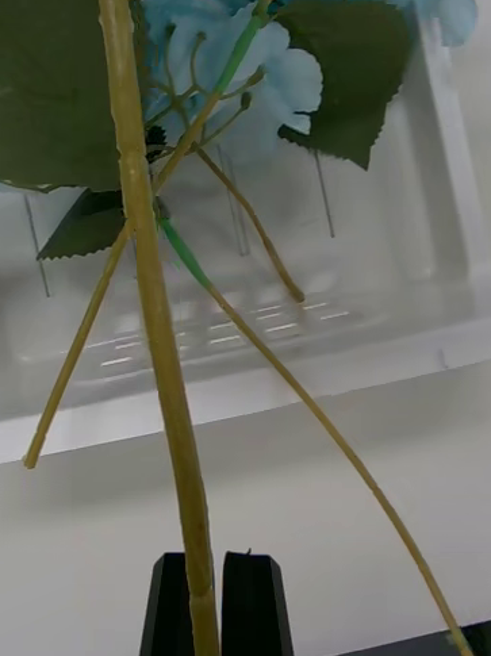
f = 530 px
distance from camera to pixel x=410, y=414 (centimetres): 31.2
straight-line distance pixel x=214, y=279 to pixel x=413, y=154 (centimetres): 12.9
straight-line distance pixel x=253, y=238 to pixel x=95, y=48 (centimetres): 14.0
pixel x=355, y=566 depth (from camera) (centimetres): 31.7
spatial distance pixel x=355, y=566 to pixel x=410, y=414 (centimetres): 9.4
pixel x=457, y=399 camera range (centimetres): 31.3
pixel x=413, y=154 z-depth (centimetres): 29.1
